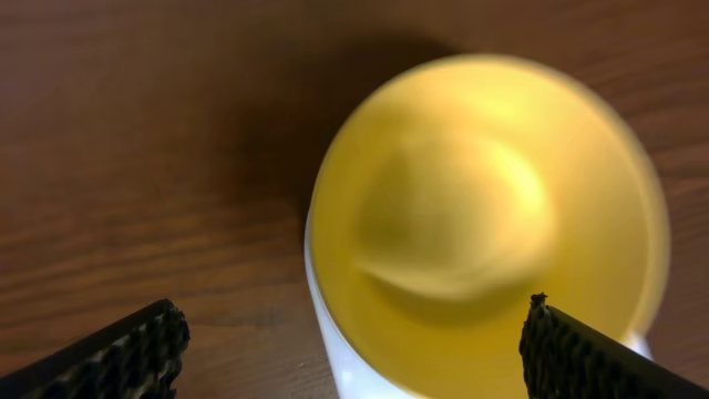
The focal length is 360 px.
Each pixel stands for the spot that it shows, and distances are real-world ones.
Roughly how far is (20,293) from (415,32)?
27.1cm

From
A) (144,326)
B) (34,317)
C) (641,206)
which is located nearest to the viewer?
(144,326)

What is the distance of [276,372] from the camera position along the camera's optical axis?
0.635ft

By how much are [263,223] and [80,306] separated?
0.360 feet

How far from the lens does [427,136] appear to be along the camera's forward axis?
0.193 metres

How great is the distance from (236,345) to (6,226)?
14.7 centimetres

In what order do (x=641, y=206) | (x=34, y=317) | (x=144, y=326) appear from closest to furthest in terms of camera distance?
(x=144, y=326)
(x=641, y=206)
(x=34, y=317)

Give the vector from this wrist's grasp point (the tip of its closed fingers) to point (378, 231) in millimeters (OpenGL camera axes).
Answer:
(12, 17, -97)

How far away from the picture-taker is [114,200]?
8.04 inches

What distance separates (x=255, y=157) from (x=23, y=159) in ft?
0.440

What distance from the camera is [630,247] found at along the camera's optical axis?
0.137 m

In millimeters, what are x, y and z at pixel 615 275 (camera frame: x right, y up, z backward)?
(103, -30, -142)

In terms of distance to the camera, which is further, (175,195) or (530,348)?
(175,195)

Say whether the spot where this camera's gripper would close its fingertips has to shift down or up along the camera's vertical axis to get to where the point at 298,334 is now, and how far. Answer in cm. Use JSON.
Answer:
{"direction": "down", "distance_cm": 4.0}

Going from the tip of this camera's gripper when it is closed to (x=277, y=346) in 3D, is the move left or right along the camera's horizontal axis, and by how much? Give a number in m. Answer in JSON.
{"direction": "left", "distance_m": 0.042}

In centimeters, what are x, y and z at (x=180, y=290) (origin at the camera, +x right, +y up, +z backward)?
(-9.8, -5.0, -19.8)

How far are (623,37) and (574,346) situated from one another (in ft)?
0.756

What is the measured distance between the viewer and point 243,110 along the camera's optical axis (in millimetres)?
212

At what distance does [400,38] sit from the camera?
0.220m

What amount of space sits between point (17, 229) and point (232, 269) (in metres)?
0.124

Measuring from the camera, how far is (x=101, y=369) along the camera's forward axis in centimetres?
6.8

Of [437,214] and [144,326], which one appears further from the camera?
[437,214]

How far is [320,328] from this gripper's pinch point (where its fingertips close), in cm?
11.0

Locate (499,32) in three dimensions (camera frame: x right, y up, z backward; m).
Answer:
(0.088, 0.104, -0.222)

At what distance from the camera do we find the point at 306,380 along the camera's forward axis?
19.3 centimetres

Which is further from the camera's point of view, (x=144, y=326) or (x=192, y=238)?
(x=192, y=238)

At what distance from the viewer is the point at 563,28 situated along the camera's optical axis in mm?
223
